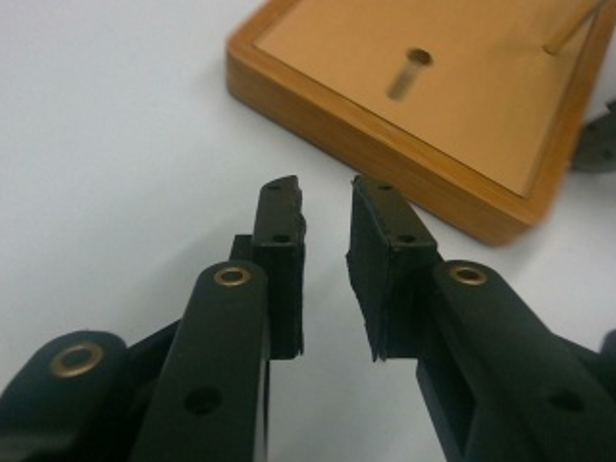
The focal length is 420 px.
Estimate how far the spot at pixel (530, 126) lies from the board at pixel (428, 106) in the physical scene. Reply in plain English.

It comes to 0.039 m.

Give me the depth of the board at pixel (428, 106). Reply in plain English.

The depth is 0.149 m.

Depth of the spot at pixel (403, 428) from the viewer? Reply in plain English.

Looks like 0.124 m.

